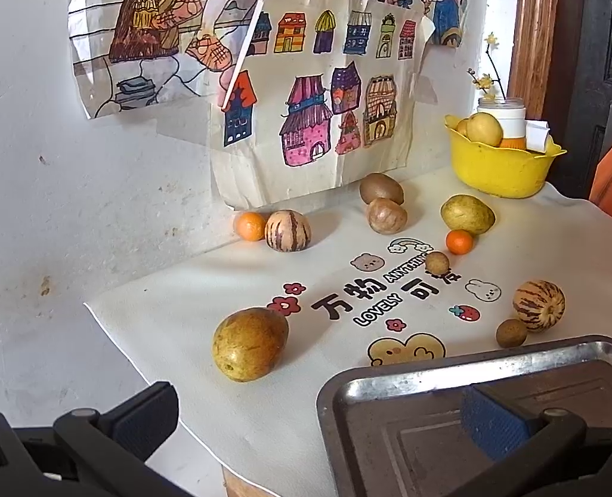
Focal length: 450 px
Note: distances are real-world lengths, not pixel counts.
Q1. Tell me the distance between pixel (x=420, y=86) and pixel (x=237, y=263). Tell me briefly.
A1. Looks like 431 millimetres.

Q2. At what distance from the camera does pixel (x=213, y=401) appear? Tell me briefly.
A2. About 314 millimetres.

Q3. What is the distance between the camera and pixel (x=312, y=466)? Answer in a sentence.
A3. It's about 268 millimetres away.

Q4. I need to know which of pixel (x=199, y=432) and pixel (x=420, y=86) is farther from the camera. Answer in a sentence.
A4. Pixel (x=420, y=86) is further.

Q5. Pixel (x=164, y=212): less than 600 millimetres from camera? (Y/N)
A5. Y.

